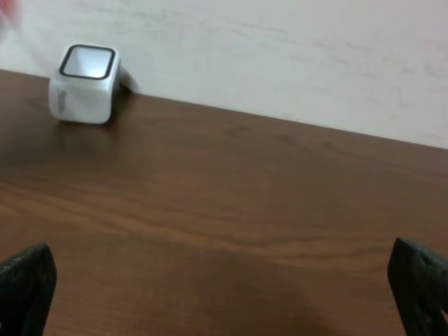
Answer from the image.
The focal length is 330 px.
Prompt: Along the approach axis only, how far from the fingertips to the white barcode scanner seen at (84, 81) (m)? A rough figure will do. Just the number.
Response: 0.38

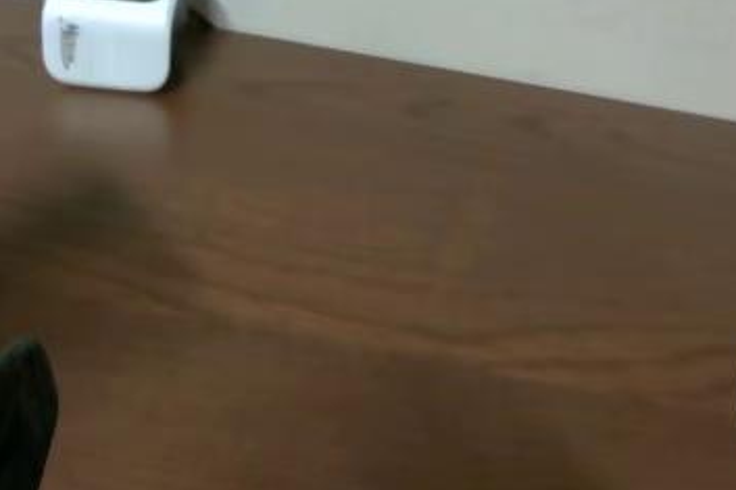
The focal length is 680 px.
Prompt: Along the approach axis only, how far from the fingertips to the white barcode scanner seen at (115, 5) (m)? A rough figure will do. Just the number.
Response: 0.38

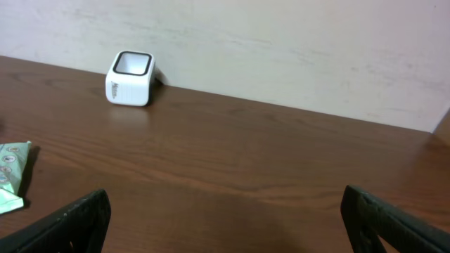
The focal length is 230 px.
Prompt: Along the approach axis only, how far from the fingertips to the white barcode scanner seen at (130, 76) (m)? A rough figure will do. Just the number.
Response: 0.38

